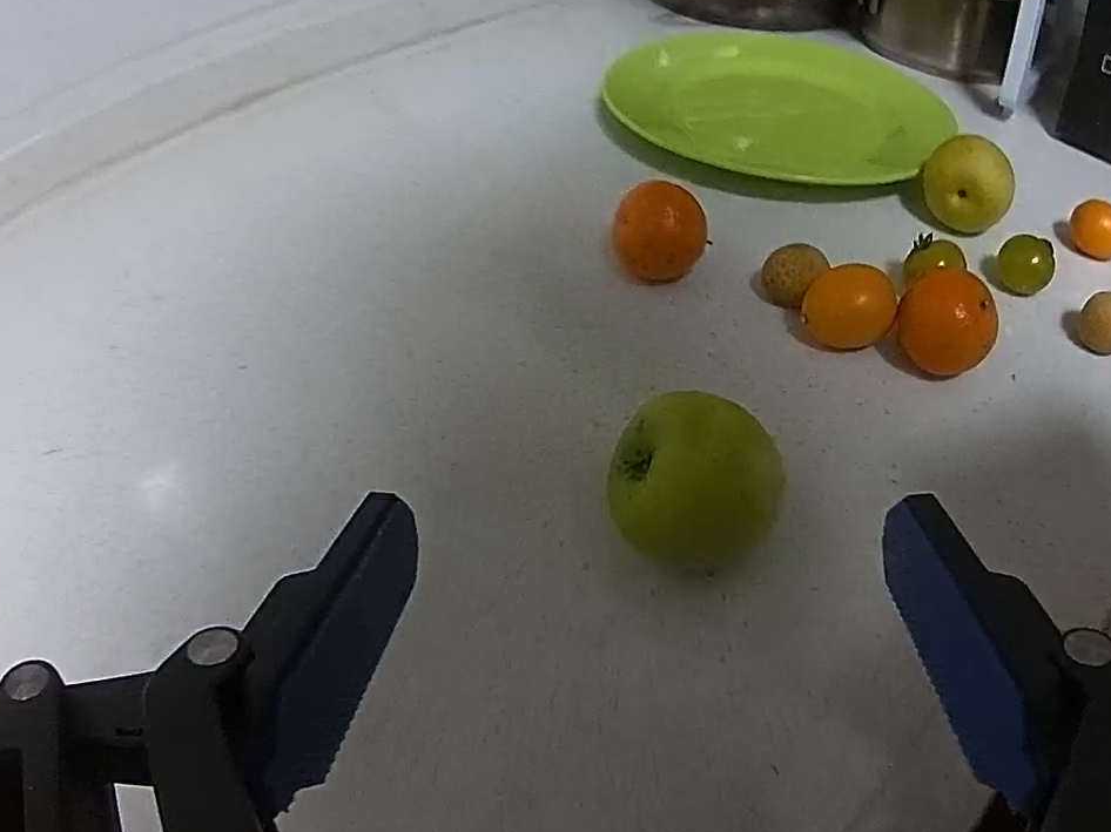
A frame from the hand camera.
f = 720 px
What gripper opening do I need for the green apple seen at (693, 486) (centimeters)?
Approx. 5 centimeters
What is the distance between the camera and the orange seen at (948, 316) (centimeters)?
Approx. 25 centimeters
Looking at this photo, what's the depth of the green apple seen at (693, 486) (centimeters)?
Approx. 18 centimeters
